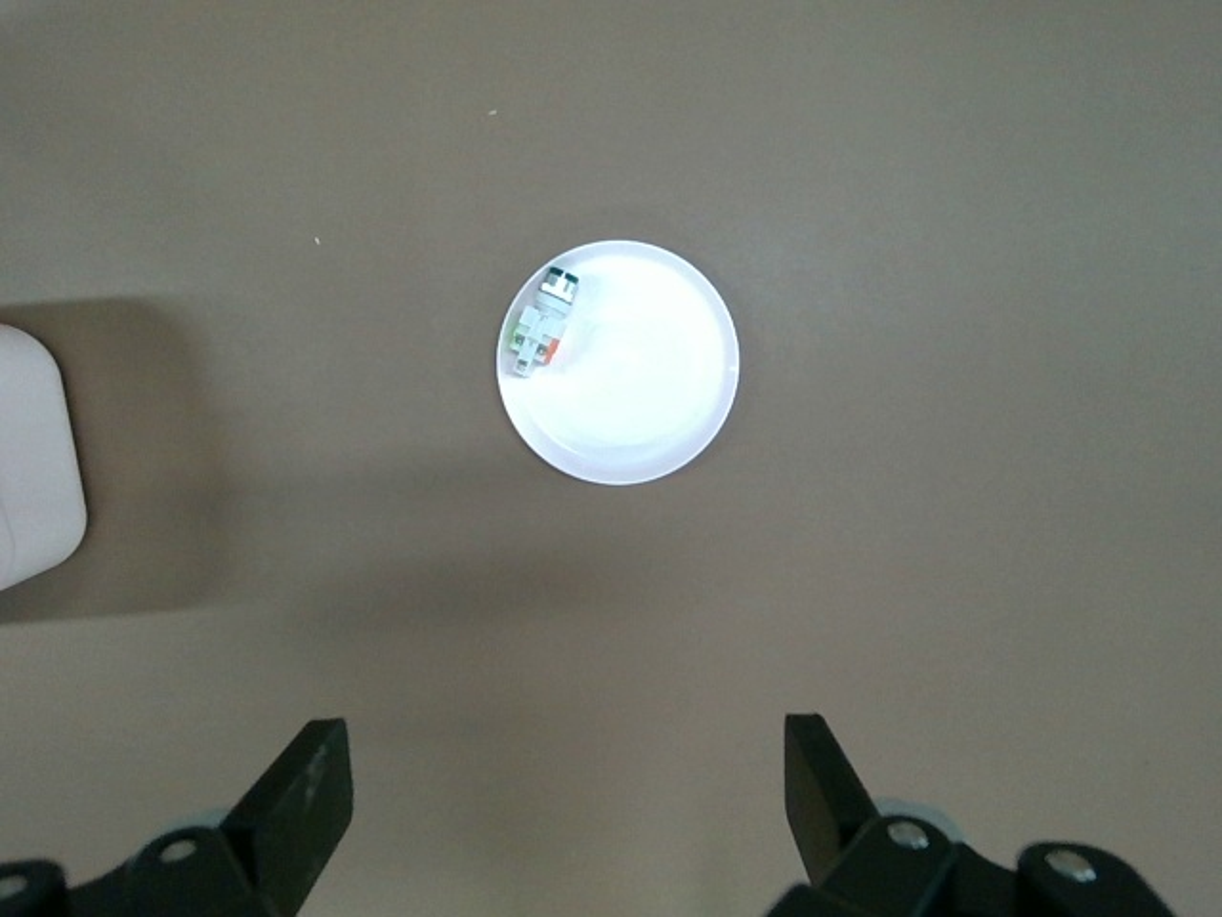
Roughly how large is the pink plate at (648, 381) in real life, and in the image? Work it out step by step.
True span ≈ 18.5 cm
Opposite edges: (618, 241), (618, 484)
Apparent span = 484 − 241 = 243 px
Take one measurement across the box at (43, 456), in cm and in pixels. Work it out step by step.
True span ≈ 17.4 cm
Opposite edges: (43, 346), (43, 572)
Apparent span = 572 − 346 = 226 px
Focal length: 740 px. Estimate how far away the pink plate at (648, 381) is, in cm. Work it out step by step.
Distance = focal length × true span / apparent span = 740 × 18.5 / 243 = 56.3 cm
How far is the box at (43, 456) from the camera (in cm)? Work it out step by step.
Distance = focal length × true span / apparent span = 740 × 17.4 / 226 = 57.0 cm
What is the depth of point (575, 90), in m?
0.551
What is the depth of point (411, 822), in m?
0.634
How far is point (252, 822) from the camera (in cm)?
11.3
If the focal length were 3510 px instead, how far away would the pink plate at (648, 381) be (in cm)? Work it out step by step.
Distance = focal length × true span / apparent span = 3510 × 18.5 / 243 = 267.2 cm
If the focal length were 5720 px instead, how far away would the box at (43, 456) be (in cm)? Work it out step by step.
Distance = focal length × true span / apparent span = 5720 × 17.4 / 226 = 440.4 cm
